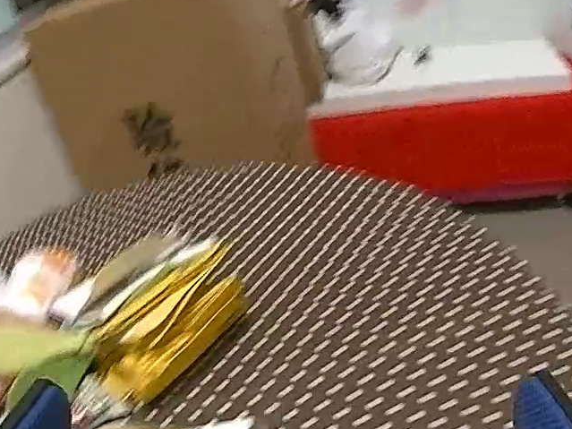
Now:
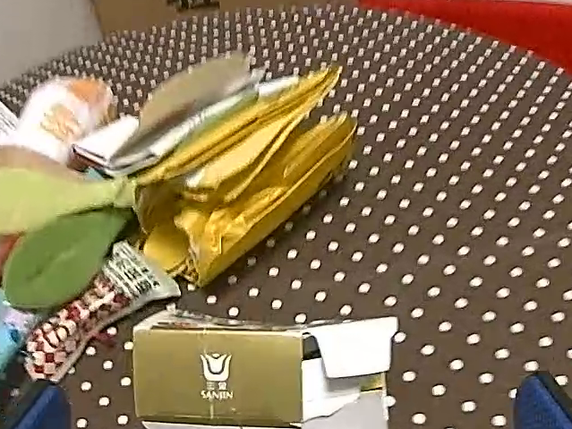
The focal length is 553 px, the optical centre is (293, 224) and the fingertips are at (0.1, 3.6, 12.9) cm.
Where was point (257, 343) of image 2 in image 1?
out of view
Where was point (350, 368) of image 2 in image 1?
out of view
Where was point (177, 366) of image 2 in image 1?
out of view
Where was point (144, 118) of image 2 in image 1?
[97, 286]
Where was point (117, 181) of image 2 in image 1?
[80, 335]
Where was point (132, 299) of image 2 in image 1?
[96, 417]
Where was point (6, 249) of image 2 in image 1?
[6, 385]
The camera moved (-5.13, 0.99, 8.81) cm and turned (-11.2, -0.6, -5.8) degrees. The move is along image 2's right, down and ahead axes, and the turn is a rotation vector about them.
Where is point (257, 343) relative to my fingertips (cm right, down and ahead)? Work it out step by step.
Same point in image 1: out of view, so can't triangulate
Estimated depth: about 15.1 cm
Right of the camera = (x - centre x) * depth / focal length = (257 - 293) * 15.1 / 553 = -1.0 cm
Down from the camera = (y - centre y) * depth / focal length = (343 - 224) * 15.1 / 553 = 3.2 cm
Offset = (right, down, depth) - fingertips = (-1.0, 3.2, 15.1) - (0.1, 3.6, 12.9) = (-1.1, -0.4, 2.2) cm
Would the fingertips close on that exact spot? no
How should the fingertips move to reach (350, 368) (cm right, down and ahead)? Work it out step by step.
Same point in image 1: out of view, so can't triangulate
Estimated depth: about 14.0 cm
Right of the camera: about 1.5 cm
Down from the camera: about 3.8 cm
Offset = (right, down, depth) - fingertips = (1.5, 3.8, 14.0) - (0.1, 3.6, 12.9) = (1.4, 0.2, 1.1) cm
Would the fingertips close on that exact spot? maybe
